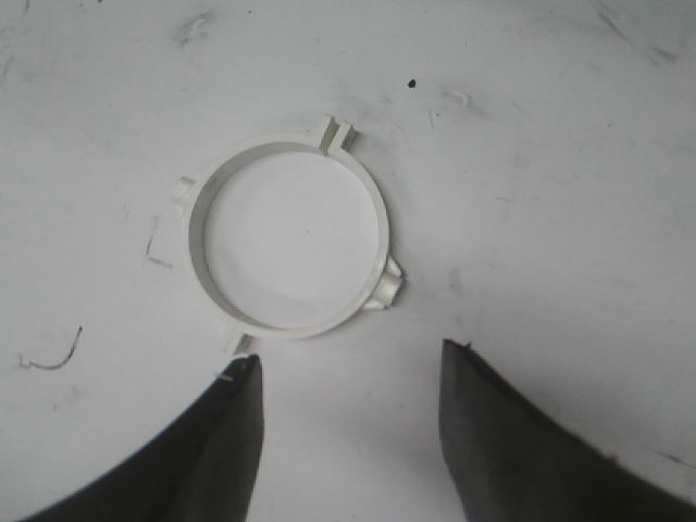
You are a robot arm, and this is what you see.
| Distance (the surface at (x=330, y=37), the surface at (x=638, y=129)) | 18.8 centimetres. |
| the surface at (x=568, y=196) → the surface at (x=221, y=264) length | 20.7 centimetres. |
| distance from camera to the surface at (x=593, y=153) | 30.6 centimetres. |
| the surface at (x=91, y=236) camera range | 34.3 centimetres. |
